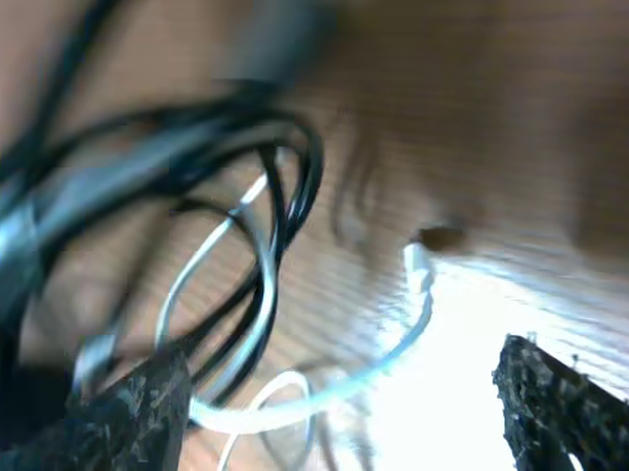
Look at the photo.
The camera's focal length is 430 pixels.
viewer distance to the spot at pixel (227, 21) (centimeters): 19.3
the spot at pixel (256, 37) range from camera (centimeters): 18.4
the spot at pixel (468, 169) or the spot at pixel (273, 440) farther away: spot at pixel (273, 440)
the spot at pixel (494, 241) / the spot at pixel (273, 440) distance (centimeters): 14.2
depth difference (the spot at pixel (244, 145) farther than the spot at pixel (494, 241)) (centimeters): 6.1
